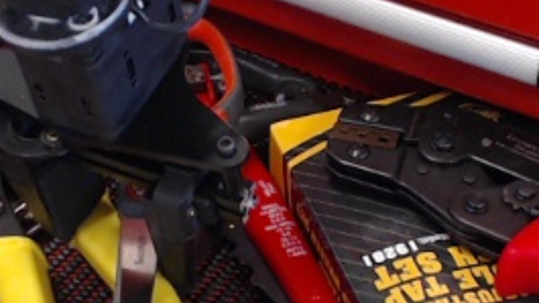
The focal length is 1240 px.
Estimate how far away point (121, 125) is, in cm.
35.3
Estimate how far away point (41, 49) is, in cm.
31.9
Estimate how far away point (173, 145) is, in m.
0.352
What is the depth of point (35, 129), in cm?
38.7
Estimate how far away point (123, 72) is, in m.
0.344
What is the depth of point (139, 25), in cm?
34.4
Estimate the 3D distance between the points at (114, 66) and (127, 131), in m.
0.024
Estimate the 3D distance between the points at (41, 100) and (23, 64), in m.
0.014
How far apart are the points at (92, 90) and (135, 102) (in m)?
0.021
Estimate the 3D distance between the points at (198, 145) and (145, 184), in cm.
3.2
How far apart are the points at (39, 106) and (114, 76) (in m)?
0.031
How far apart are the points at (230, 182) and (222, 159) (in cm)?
1.0
